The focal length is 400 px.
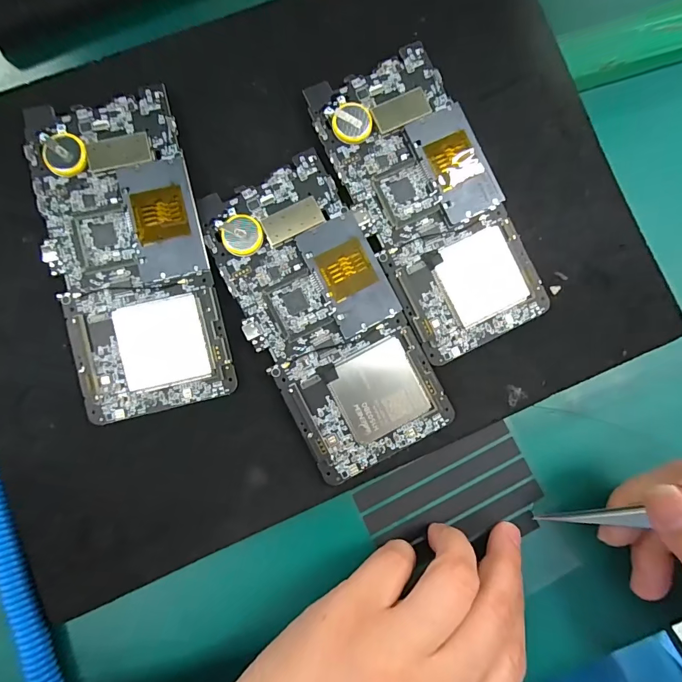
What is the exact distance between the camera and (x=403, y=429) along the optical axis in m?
0.199

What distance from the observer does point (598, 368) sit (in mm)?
212

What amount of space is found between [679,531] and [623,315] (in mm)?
109

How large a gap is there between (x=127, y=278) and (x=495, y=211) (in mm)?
190

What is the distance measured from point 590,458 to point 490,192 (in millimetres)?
155

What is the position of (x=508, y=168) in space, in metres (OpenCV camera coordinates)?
(0.090, -0.093, 0.214)

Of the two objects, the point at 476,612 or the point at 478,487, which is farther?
the point at 478,487

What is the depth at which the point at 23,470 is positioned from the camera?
0.633ft

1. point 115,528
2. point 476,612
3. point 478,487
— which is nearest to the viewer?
point 476,612

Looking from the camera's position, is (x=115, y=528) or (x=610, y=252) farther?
(x=610, y=252)

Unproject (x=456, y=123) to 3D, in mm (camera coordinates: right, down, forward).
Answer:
(59, -111, 203)

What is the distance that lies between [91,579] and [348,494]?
0.414 ft

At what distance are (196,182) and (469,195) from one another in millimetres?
138

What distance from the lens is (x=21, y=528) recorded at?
187 mm

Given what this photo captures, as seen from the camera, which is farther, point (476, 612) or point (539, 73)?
point (539, 73)

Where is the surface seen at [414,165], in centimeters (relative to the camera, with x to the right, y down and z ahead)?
(3.8, -9.1, 20.5)

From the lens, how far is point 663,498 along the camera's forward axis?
6.19 inches

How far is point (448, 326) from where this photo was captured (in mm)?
206

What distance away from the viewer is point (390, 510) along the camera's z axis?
20.8 centimetres

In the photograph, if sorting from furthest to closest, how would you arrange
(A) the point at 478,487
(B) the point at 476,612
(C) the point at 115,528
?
(A) the point at 478,487 → (C) the point at 115,528 → (B) the point at 476,612

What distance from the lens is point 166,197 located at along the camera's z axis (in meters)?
0.190

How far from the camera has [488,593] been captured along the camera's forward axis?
0.165m

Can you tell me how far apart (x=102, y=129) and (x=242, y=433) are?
16.2 centimetres
